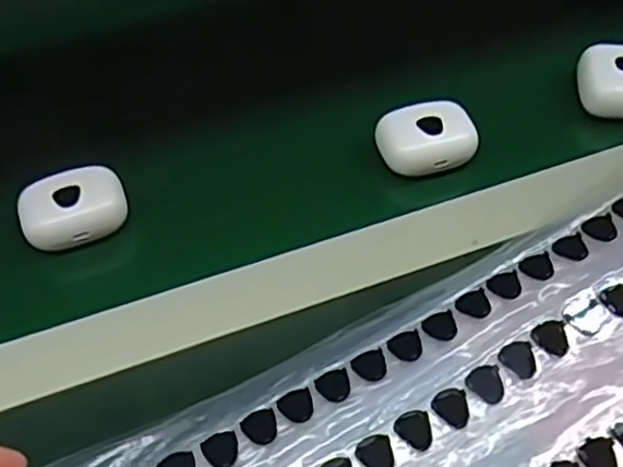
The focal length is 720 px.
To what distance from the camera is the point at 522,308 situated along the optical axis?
13.49 inches

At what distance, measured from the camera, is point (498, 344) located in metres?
0.333

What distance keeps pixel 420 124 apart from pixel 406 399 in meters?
0.183

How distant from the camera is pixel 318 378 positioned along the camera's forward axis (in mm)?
336

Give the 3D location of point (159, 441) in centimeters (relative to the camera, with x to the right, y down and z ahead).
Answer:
(-6.8, 9.4, 32.6)

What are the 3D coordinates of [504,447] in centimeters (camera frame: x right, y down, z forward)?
(8.2, 9.1, 30.5)

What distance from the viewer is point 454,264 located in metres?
0.382

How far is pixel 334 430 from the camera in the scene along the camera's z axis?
1.041ft

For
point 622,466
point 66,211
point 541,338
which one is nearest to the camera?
point 622,466

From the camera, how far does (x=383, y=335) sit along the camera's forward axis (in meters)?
0.347

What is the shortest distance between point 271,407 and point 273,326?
57 millimetres

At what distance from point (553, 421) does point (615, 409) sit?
2.8 cm

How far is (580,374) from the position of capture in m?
0.324

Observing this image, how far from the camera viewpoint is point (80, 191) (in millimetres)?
417

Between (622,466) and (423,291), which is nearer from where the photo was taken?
(622,466)

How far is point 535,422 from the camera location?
1.020ft

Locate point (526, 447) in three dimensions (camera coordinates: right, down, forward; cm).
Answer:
(9.1, 9.0, 30.4)

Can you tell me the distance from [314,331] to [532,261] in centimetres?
11.5

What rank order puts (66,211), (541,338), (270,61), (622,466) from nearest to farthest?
1. (622,466)
2. (541,338)
3. (66,211)
4. (270,61)

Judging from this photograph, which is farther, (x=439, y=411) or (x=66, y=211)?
(x=66, y=211)

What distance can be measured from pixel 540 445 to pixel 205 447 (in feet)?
0.472

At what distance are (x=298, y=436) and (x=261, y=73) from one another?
0.753 metres
